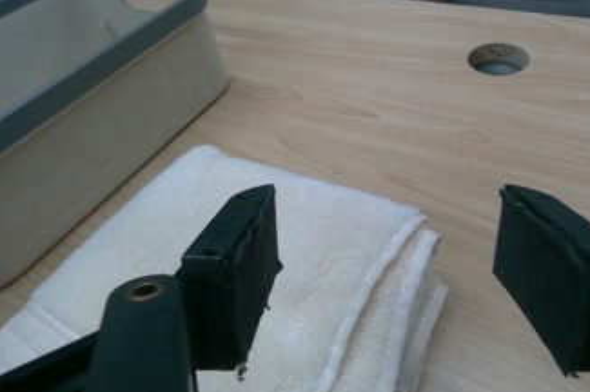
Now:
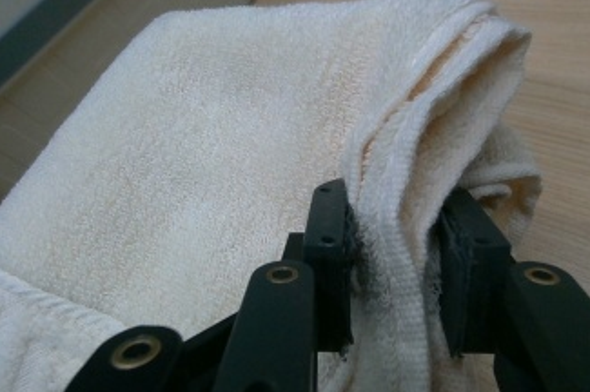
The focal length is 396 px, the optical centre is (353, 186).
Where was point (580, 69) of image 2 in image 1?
[472, 195]
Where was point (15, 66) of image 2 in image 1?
[8, 140]
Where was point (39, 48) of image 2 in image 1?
[33, 126]
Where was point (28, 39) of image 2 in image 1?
[25, 119]
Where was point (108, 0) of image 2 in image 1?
[100, 90]
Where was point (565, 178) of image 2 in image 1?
[455, 279]
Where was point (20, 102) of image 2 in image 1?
[4, 170]
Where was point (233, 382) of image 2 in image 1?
on the gripper
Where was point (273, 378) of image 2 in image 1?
on the gripper
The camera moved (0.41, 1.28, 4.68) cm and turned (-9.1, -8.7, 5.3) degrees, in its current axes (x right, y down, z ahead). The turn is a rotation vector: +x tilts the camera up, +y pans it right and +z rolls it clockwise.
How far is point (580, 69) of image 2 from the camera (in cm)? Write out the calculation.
Match in image 1: (472, 195)
Lens distortion: small
Corrected for the turn = (472, 195) rotated by (9.1, 8.7, -5.3) degrees = (540, 116)
Disparity in y = 116 - 69 = 47 px
Pixels from centre = 116 - 186 = -70 px
Depth = (focal length * move down - pixels from centre * move ahead) / disparity = (396 * 1.28 - (-70) * 4.68) / 47 = (506.88 - (-327.6)) / 47 = 834.48 / 47 = 17.8 cm
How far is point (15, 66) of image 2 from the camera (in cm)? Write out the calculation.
Match in image 1: (8, 140)
Lens distortion: small
Corrected for the turn = (8, 140) rotated by (9.1, 8.7, -5.3) degrees = (91, 110)
Disparity in x = 91 - 15 = 76 px
Pixels from centre = 91 - 353 = -262 px
Depth = (focal length * move right - pixels from centre * move ahead) / disparity = (396 * 0.41 - (-262) * 4.68) / 76 = (162.36 - (-1226.16)) / 76 = 1388.52 / 76 = 18.3 cm
